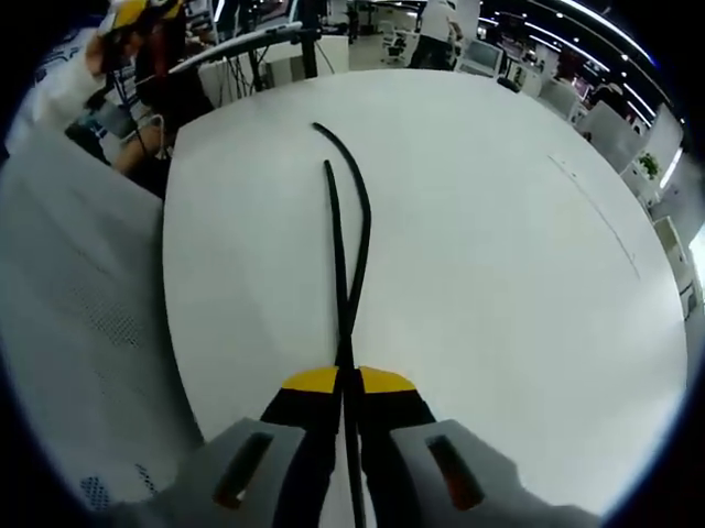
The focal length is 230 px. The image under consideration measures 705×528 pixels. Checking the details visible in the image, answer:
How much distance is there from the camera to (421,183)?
20.7cm

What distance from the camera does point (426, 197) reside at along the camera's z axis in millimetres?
197

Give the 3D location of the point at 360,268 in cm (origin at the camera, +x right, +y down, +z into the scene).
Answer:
(0.6, 0.3, 15.9)

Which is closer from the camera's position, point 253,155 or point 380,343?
point 380,343

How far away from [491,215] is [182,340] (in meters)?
0.286

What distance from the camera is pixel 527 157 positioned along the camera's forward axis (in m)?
0.254

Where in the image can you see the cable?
[344,276]

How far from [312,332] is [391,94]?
0.417m

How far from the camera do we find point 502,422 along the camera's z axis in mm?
103

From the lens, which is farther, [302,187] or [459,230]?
[302,187]

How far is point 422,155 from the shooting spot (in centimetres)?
23.1

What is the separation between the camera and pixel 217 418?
0.355 feet

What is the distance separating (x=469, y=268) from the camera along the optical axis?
16.1 centimetres

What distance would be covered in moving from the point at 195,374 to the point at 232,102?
0.500 m

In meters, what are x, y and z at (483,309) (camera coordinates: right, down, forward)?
(0.094, 0.032, 0.145)

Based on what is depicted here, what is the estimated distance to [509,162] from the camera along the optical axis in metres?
0.240

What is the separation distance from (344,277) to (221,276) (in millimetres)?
95
